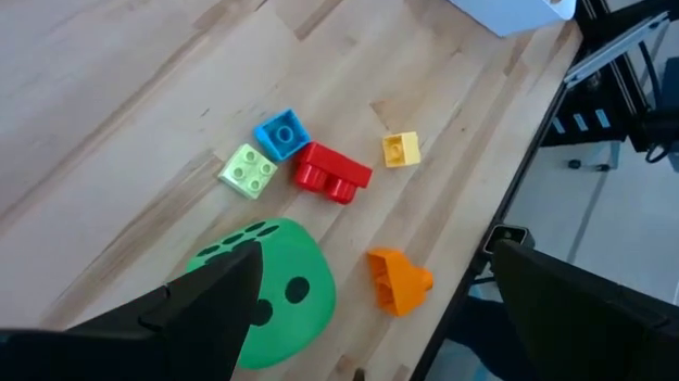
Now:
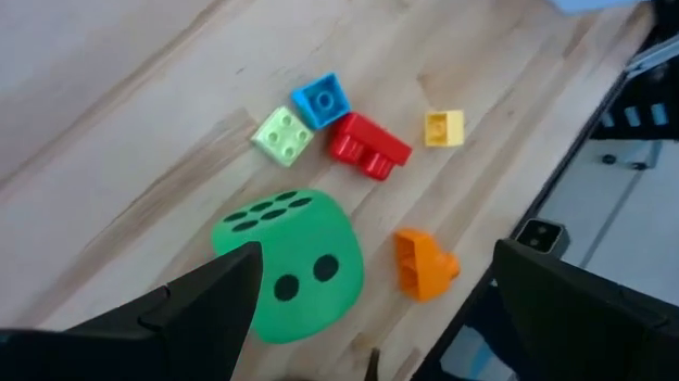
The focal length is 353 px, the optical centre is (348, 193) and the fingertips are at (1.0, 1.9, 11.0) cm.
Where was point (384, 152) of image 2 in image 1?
[346, 177]
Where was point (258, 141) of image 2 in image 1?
[224, 178]
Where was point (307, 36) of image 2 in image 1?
[266, 75]
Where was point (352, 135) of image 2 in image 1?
[314, 163]
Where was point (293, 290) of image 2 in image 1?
[267, 314]
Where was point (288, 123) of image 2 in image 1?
[252, 158]
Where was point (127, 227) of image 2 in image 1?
[104, 269]
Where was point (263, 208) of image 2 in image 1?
[234, 240]
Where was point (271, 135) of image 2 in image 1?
[237, 170]
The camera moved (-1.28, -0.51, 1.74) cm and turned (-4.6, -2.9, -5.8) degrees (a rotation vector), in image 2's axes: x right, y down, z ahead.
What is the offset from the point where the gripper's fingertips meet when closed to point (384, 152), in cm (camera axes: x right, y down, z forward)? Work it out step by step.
Same point in image 1: (346, 177)
Lens distortion: small
With the camera's turn undone = (346, 177) rotated by (4.6, 2.9, 5.8) degrees = (367, 149)
Disparity in x = 367 - 384 = -17 px
Pixels from centre = 367 - 348 = 19 px
Depth = (focal length × move right - pixels from centre × move ahead) / disparity = (353 × (-1.28) - 19 × 1.74) / (-17) = (-451.84 - 33.06) / (-17) = -484.9 / (-17) = 28.5 cm
Right of the camera = (x - centre x) × depth / focal length = (384 - 348) × 28.5 / 353 = 2.9 cm
Down from the camera = (y - centre y) × depth / focal length = (152 - 193) × 28.5 / 353 = -3.3 cm
Offset = (right, down, depth) - fingertips = (2.9, -3.3, 28.5) - (1.0, 1.9, 11.0) = (1.9, -5.2, 17.5) cm
Between the fingers? no
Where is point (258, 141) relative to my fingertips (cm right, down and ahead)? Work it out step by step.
Same point in image 1: (224, 178)
Lens distortion: small, but the point shifts too little to triangulate reliably
Depth by eye ≈ 25.3 cm
Right of the camera = (x - centre x) × depth / focal length = (258 - 348) × 25.3 / 353 = -6.5 cm
Down from the camera = (y - centre y) × depth / focal length = (141 - 193) × 25.3 / 353 = -3.7 cm
Offset = (right, down, depth) - fingertips = (-6.5, -3.7, 25.3) - (1.0, 1.9, 11.0) = (-7.5, -5.6, 14.3) cm
Between the fingers? no
